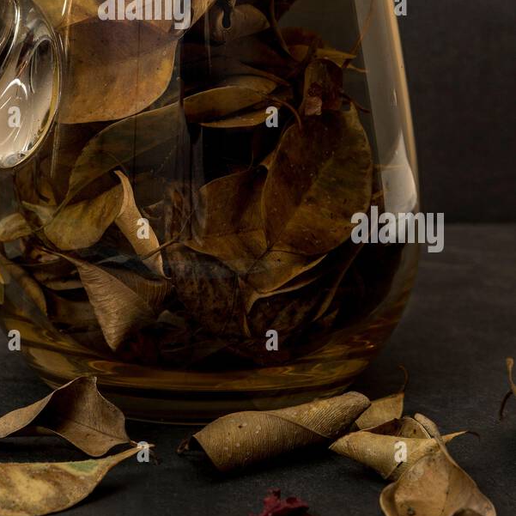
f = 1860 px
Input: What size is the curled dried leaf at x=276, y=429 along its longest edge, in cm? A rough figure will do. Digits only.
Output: 5
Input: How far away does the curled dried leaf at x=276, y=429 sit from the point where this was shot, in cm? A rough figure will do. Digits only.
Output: 51
